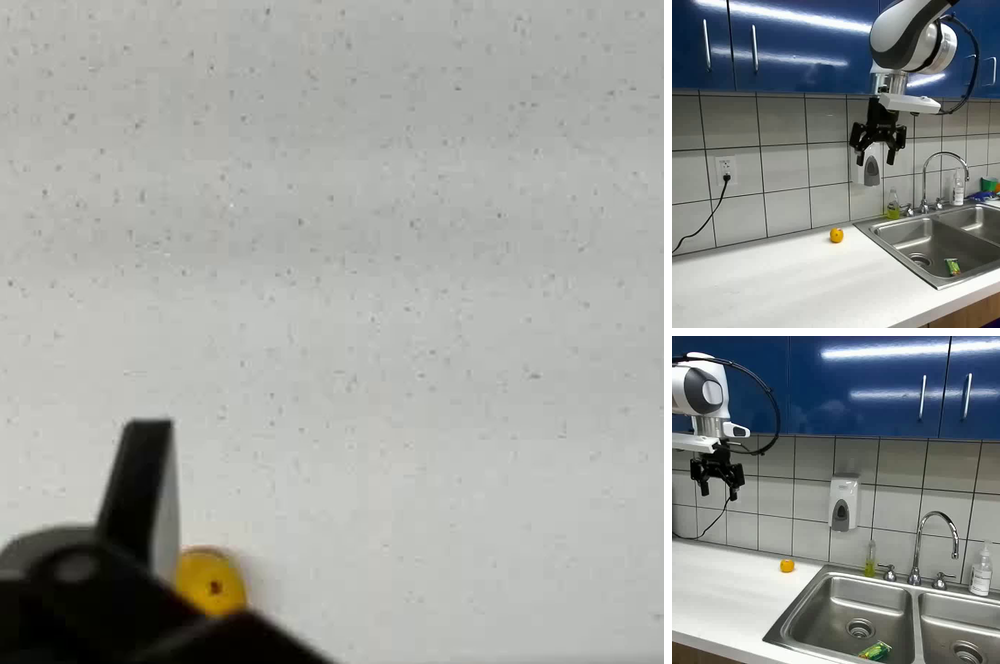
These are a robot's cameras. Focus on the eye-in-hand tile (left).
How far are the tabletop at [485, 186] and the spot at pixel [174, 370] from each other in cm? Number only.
19.2
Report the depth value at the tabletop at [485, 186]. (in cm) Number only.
54.7
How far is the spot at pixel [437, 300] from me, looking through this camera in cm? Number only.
57.6
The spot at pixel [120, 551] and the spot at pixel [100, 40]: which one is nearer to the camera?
spot at pixel [120, 551]
